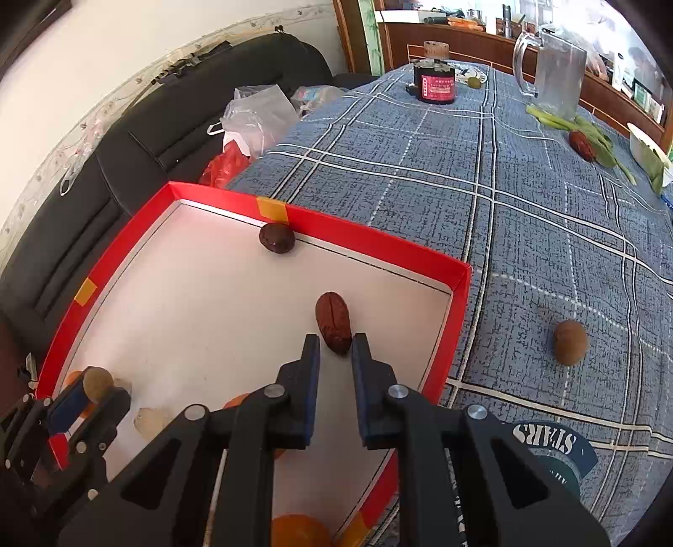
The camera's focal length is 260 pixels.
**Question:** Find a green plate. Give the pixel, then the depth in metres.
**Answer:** This photo doesn't show any green plate.

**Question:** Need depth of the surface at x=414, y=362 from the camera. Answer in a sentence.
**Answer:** Along the camera's viewing axis, the surface at x=414, y=362 is 0.119 metres out.

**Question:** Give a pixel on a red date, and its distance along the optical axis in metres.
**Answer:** x=333, y=323, 0.124 metres

